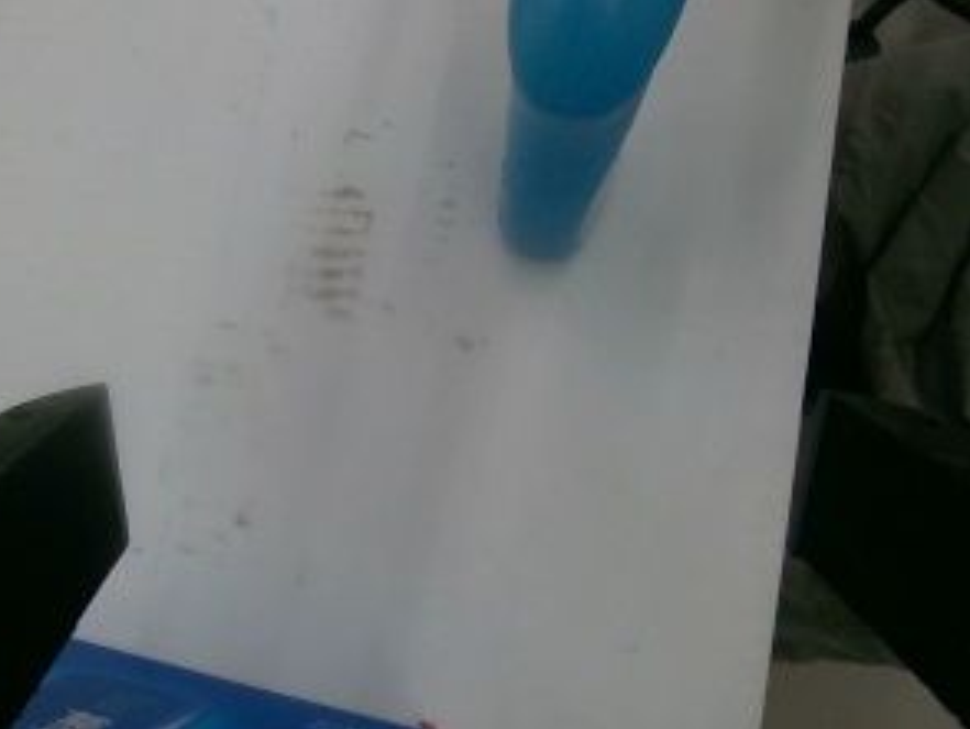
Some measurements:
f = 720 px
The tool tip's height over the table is twenty-four centimetres.
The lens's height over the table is thirty-six centimetres.
